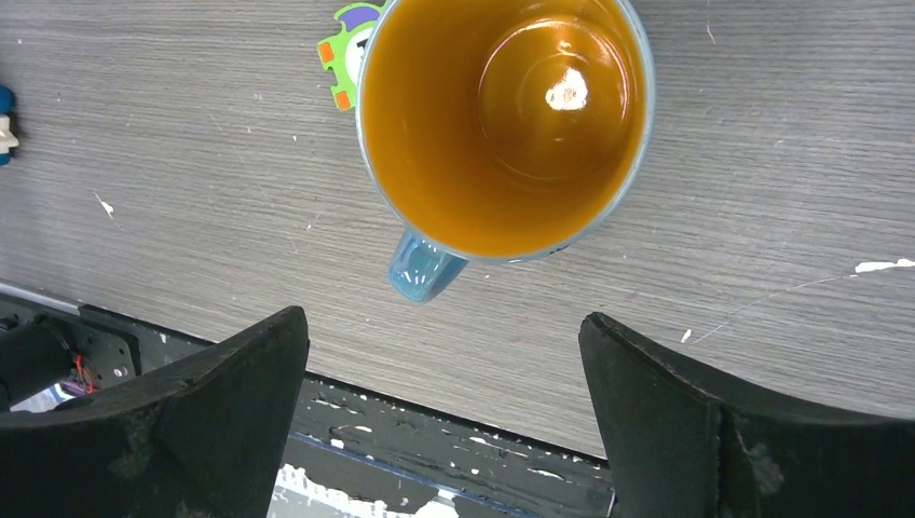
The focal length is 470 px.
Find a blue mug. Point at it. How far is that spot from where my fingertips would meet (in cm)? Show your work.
Where the fingertips would meet: pixel (442, 321), depth ≈ 14.9 cm
Blue mug: pixel (506, 96), depth ≈ 22.6 cm
Ahead = object depth - fingertip depth = 22.6 - 14.9 = 7.7 cm
Right of the fingertips ≈ 3.0 cm
Down from the fingertips ≈ -10.0 cm
Total distance = sqrt(ahead^2 + right^2 + down^2) = sqrt(7.7^2 + 3.0^2 + (-10.0)^2) = 13.0 cm
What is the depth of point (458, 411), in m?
0.319
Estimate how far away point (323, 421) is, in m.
0.368
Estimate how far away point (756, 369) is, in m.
0.240
